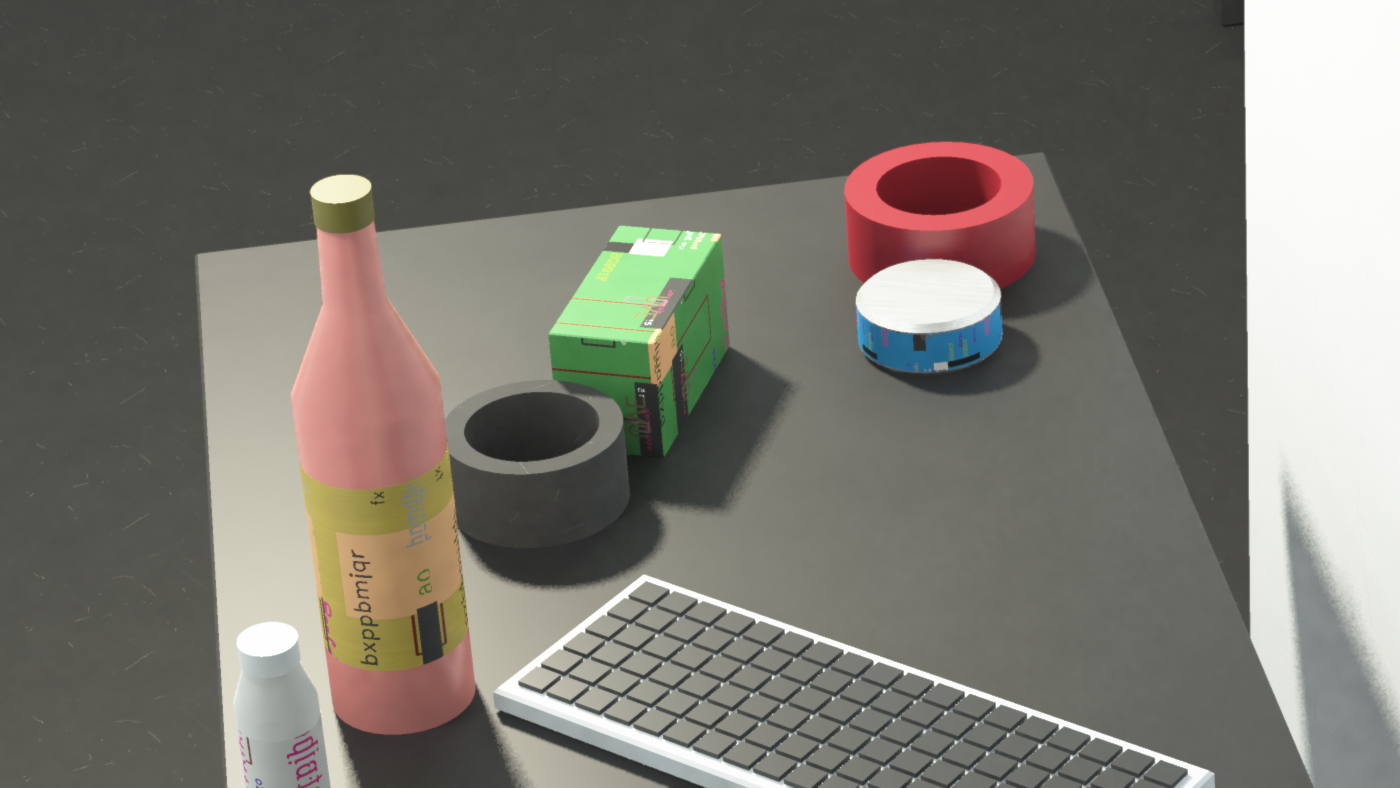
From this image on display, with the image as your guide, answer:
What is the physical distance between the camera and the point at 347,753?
2.305 meters

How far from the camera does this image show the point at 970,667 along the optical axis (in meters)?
2.333

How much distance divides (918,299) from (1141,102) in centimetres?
166.6

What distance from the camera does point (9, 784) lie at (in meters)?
3.382

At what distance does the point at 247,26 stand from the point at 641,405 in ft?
6.794

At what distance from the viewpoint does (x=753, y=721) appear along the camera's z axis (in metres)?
2.275

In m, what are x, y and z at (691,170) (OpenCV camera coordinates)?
(-0.008, -0.209, 4.174)

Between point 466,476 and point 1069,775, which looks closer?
point 1069,775

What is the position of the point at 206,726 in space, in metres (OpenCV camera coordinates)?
(-0.380, 0.256, 3.431)

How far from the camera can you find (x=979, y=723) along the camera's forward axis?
2.259 metres

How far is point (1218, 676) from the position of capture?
2310mm

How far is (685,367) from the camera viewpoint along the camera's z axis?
100.83 inches

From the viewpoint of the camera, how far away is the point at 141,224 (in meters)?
4.157

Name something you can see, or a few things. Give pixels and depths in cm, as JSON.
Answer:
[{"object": "box", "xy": [647, 330], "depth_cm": 251.2}]

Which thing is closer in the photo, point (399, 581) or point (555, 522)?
point (399, 581)

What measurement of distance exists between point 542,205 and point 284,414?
1538 mm

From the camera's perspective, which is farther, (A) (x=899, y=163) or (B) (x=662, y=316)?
(A) (x=899, y=163)

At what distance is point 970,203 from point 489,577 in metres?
0.465
